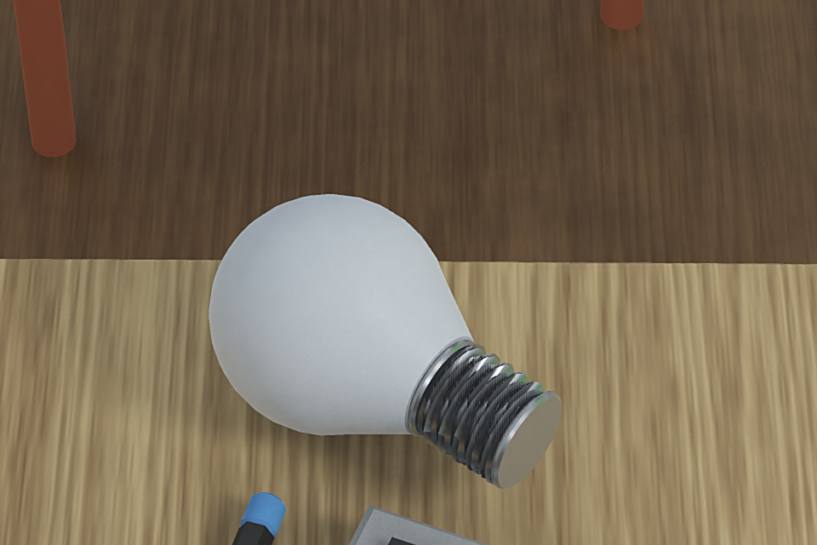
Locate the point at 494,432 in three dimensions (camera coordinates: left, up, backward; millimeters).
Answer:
(-19, -36, -713)

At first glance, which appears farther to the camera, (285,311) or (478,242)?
(478,242)

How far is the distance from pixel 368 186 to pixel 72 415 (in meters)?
1.236

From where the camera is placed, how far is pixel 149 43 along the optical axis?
2.071m

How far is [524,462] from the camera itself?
0.725 meters

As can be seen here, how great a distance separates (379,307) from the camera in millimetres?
720

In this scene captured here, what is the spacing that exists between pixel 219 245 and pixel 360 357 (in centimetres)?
124.8

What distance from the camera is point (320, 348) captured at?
28.27 inches

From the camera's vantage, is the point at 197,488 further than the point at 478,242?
No

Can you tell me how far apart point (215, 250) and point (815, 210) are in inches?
14.65

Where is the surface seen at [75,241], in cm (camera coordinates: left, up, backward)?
(20.5, 1.9, -196.3)

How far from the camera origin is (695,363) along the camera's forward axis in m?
0.772

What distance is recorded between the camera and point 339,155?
200.9cm

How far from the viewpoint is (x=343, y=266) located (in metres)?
0.720

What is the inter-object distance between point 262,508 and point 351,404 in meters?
0.033

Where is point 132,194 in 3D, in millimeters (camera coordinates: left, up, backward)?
(172, 48, -1988)

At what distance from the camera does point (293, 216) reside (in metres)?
0.731

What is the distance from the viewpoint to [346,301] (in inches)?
28.25

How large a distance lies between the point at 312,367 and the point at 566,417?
7.4 centimetres

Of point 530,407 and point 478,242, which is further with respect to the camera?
point 478,242

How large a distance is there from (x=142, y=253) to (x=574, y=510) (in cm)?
123.2
